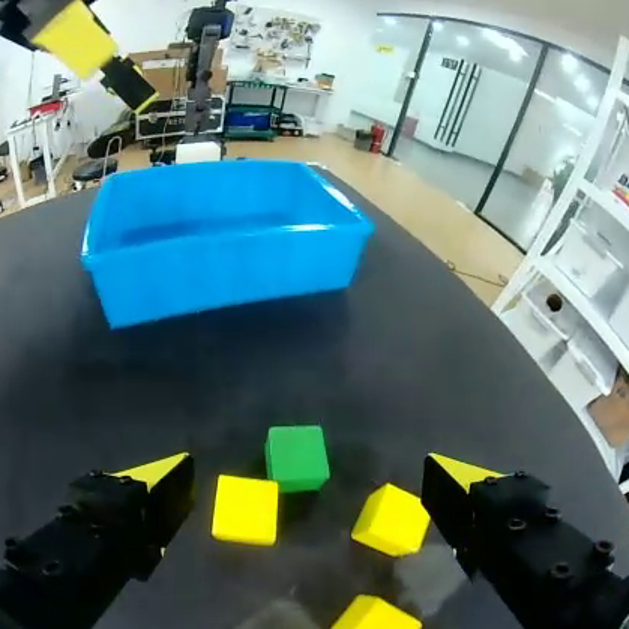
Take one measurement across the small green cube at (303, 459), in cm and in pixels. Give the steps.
True size ≈ 3.0 cm
Endpoints: (266, 459), (326, 459)
Size in pixels = 326 − 266 = 60 px
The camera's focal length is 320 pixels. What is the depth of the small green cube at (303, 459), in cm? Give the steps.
Distance = focal length × true size ÷ size in pixels = 320 × 3.0 ÷ 60 = 16.0 cm
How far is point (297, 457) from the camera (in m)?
0.153
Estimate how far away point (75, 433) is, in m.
0.152
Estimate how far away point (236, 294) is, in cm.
24.1
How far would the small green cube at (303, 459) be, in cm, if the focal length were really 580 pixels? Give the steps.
Distance = focal length × true size ÷ size in pixels = 580 × 3.0 ÷ 60 = 29.0 cm
